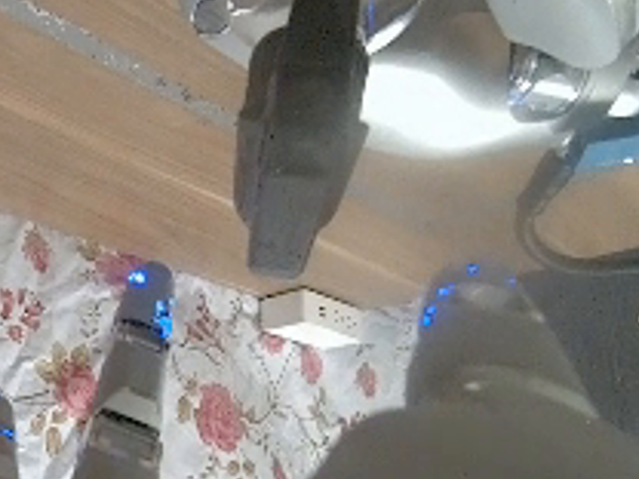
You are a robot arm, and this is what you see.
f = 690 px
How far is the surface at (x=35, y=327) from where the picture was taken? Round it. Estimated at 64 cm.
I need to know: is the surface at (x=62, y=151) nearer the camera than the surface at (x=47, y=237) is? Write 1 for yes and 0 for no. 1
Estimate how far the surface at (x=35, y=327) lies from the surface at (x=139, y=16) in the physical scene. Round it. Roughly 33 cm in a straight line.
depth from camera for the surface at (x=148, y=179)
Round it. 64 cm.
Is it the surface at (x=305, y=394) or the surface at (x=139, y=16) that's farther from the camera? the surface at (x=305, y=394)
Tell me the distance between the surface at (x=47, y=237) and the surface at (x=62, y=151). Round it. Around 16 cm, point to point.
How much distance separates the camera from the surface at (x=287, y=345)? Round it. 101 cm, roughly.
